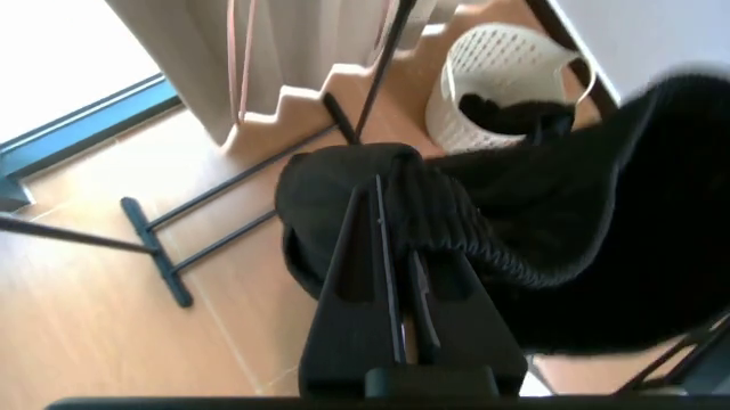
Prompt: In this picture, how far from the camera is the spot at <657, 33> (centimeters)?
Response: Approximately 122.7 centimeters.

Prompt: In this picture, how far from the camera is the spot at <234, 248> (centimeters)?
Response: Approximately 123.5 centimeters.

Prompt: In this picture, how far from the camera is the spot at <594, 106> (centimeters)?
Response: Approximately 155.6 centimeters.

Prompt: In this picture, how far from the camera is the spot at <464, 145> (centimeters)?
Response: Approximately 123.7 centimeters.

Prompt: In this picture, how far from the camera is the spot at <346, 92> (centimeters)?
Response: Approximately 138.7 centimeters.

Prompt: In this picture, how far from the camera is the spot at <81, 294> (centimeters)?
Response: Approximately 114.0 centimeters.

